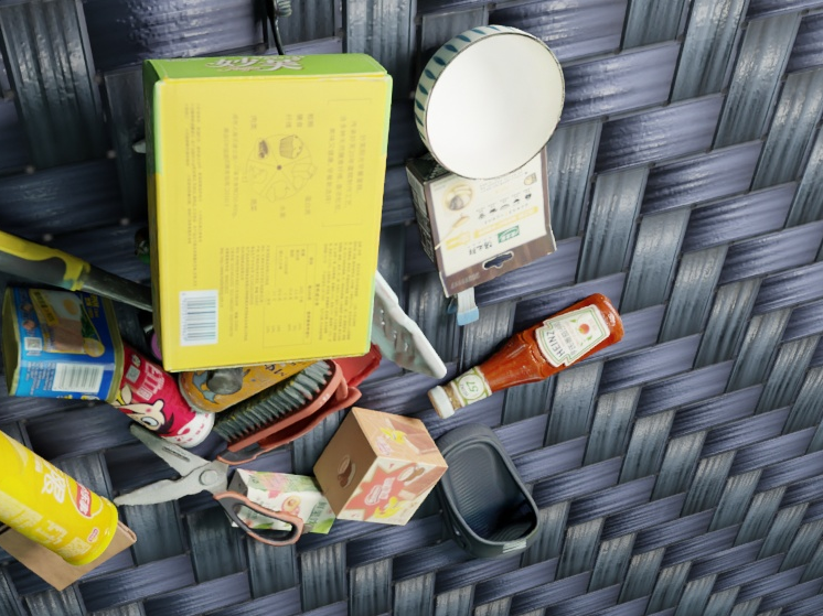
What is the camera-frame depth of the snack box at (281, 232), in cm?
71.0
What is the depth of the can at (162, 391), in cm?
91.5
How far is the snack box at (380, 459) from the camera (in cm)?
107.5
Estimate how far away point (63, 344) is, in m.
0.788
